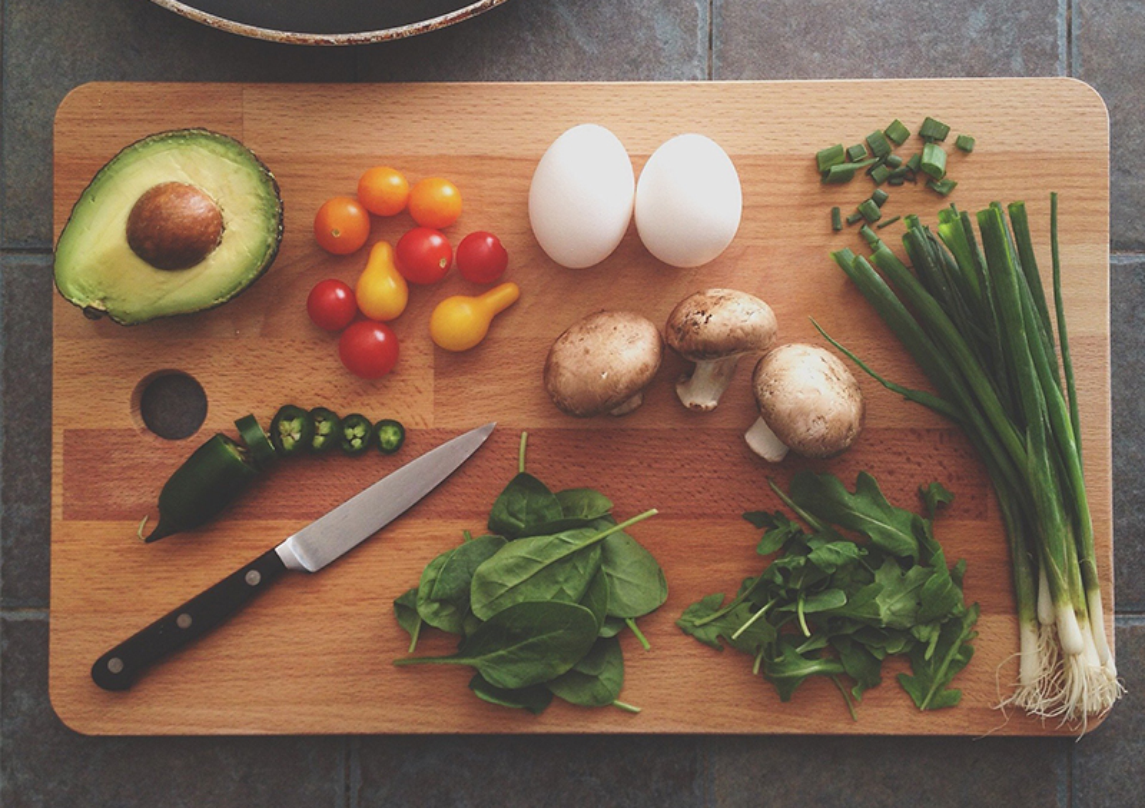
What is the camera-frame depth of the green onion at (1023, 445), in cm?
55.6
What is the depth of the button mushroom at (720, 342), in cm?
53.4
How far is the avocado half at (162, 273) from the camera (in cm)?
53.0
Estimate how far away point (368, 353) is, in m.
0.556
